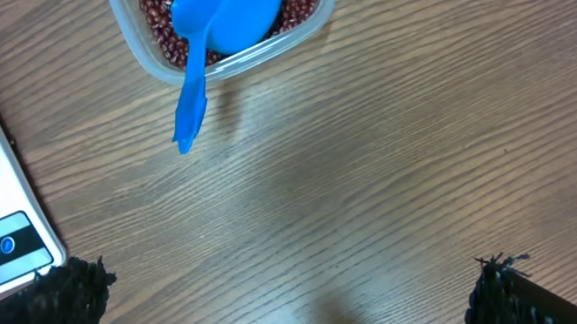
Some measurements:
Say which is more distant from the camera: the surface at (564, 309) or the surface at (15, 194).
The surface at (15, 194) lies farther out.
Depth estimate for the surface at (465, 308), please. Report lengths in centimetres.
38.8 centimeters, roughly.
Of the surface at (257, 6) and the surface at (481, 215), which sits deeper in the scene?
The surface at (481, 215) is more distant.
